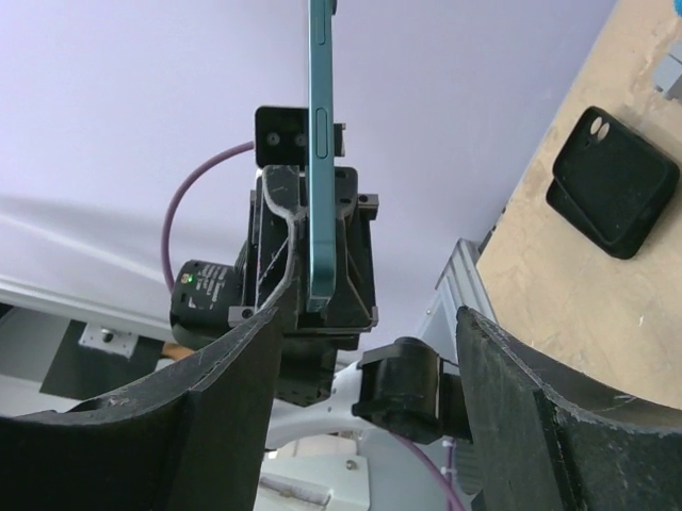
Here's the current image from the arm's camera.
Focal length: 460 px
How much further from the camera does pixel (21, 287) appear to be than pixel (217, 376), in inches?
Roughly 26.4 inches.
Camera-to-pixel (548, 266) range, in inches?
Roughly 18.4 inches.
Quick one: depth of pixel (172, 459), in inches?
Roughly 2.9 inches.
How far into the scene is pixel (318, 290), counting from the camera, in inches?
Roughly 5.8 inches.
Estimate the camera's range to pixel (60, 335). I need it in inches.
Roughly 127.3 inches.
I'd like the distance from the camera to pixel (315, 380). I need it in inches.
Roughly 14.3 inches.
